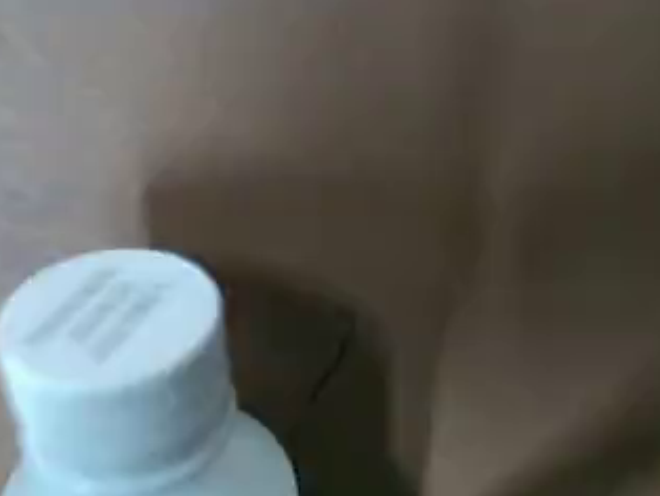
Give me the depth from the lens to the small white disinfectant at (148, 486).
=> Approx. 10.2 centimeters
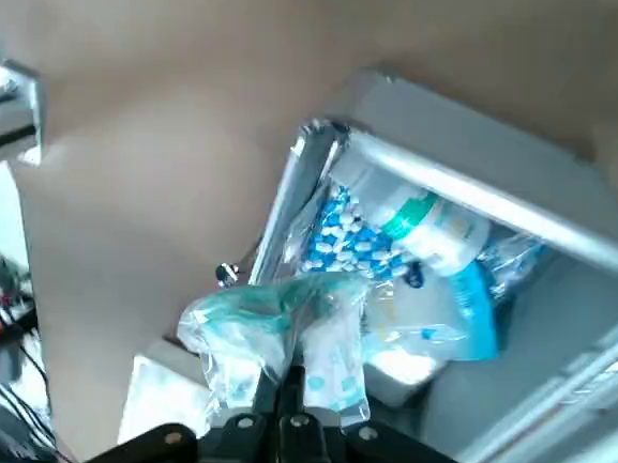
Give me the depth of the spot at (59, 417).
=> Approx. 64.4 centimeters
